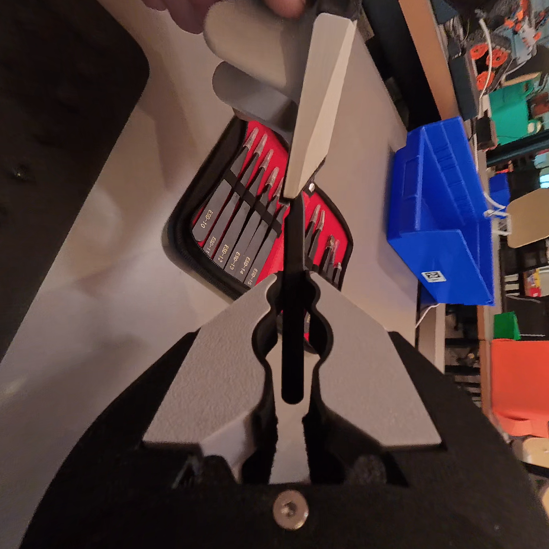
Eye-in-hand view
**So is the surface at (205, 121) further from the camera than 20 in, would you say? True or false?**
False.

**Kindly provide the distance between the surface at (199, 238) and the surface at (495, 65).**
Approximately 31.4 in.

**Could you work out the distance between the surface at (171, 311) and the surface at (121, 444)?**
Approximately 5.6 in.

**The surface at (171, 311) and the surface at (289, 220): which one is nearer to the camera?**
The surface at (289, 220).

